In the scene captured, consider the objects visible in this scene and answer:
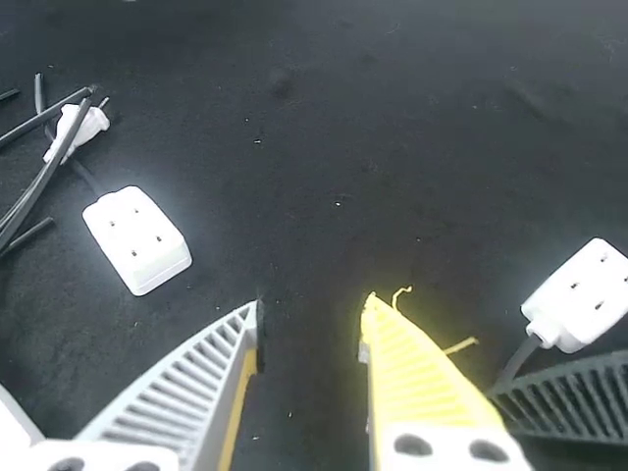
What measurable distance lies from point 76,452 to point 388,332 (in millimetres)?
66

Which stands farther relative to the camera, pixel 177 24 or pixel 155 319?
pixel 177 24

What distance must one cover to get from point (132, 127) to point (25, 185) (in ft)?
0.223

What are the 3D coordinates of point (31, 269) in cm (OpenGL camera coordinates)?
(-12.7, -1.8, -21.0)

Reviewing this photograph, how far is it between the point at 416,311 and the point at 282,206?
0.087 m

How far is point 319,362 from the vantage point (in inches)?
7.41

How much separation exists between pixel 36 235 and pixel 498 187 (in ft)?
0.806

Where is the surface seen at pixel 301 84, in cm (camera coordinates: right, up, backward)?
(-0.1, 9.9, -30.3)

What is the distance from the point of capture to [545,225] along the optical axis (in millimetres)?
238

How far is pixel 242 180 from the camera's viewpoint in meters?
0.249

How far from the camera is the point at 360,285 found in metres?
0.211

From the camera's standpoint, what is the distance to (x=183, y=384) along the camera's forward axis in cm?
9.1

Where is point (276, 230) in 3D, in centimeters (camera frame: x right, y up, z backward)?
(-1.4, 0.0, -22.9)

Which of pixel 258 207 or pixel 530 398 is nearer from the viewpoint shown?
pixel 530 398

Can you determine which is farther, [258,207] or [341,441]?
[258,207]

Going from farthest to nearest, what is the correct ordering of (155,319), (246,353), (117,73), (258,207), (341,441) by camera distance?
(117,73) → (258,207) → (155,319) → (341,441) → (246,353)

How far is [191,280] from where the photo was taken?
20.9 centimetres

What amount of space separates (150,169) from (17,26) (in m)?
0.194

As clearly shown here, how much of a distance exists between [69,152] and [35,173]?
2.2 cm

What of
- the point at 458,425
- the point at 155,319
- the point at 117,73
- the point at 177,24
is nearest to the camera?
the point at 458,425

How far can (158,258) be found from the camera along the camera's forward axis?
0.193 meters

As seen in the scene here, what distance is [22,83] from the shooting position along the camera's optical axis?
0.293m

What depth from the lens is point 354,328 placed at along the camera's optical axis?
198 millimetres
